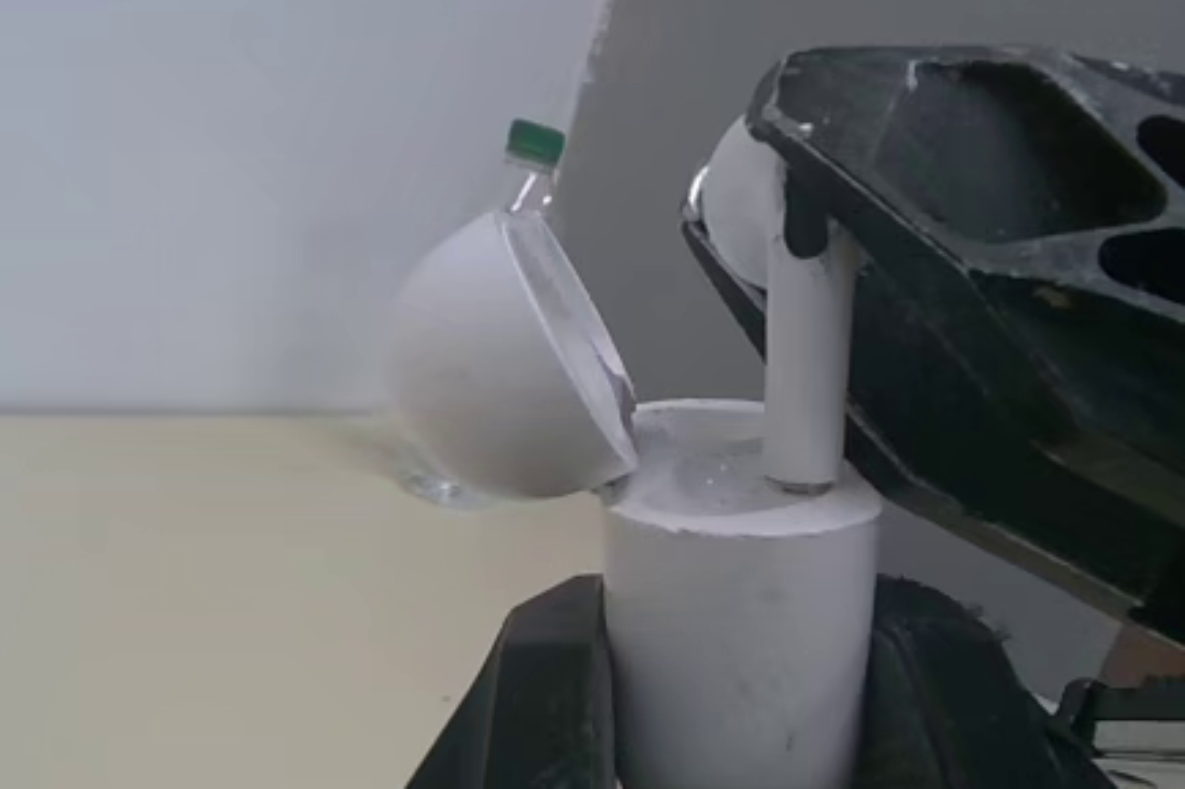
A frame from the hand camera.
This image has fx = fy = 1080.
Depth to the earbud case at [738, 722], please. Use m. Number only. 0.076
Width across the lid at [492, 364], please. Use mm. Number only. 17
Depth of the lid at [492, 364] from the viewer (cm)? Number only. 7.5
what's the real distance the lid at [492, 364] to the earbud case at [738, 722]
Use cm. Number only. 3.0
